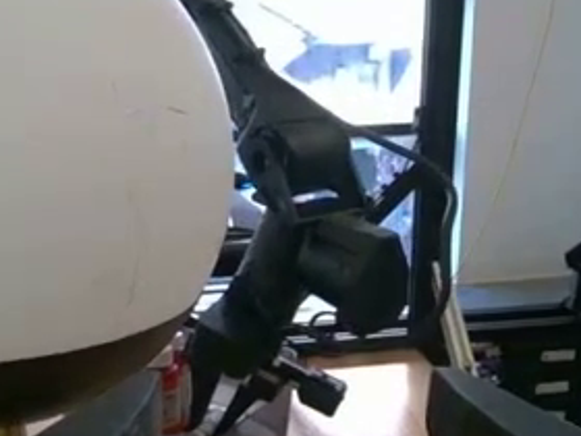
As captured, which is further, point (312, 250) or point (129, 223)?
point (312, 250)

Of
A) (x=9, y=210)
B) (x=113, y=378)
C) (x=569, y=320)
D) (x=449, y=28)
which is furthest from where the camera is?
(x=569, y=320)

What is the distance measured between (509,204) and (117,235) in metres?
3.271

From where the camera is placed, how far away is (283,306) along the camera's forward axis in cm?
51.7

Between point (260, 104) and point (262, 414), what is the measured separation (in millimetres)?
278

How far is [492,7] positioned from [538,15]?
0.709 ft

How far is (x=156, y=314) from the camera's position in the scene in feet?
0.755

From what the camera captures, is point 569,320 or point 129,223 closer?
point 129,223

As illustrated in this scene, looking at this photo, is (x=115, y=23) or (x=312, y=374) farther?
(x=312, y=374)

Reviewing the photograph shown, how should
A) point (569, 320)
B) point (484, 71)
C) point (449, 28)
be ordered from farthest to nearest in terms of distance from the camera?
1. point (484, 71)
2. point (569, 320)
3. point (449, 28)

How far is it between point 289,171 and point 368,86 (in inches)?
123.65

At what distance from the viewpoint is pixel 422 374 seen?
0.808 metres

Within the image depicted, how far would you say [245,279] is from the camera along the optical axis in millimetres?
525

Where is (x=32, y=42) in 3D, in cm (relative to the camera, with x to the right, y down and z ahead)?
(-7.7, -5.2, 19.9)

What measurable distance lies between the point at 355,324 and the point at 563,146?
10.005 feet

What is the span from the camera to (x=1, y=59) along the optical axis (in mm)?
194

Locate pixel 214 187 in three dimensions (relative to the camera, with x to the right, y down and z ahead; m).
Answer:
(-0.028, -0.011, 0.247)

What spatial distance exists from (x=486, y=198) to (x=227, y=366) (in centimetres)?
291.0

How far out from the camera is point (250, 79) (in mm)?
554

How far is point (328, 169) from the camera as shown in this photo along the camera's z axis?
1.668 feet

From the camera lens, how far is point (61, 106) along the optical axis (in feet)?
0.654

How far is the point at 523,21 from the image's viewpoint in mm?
3113

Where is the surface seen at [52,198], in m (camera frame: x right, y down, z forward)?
(-0.071, -0.006, 0.196)
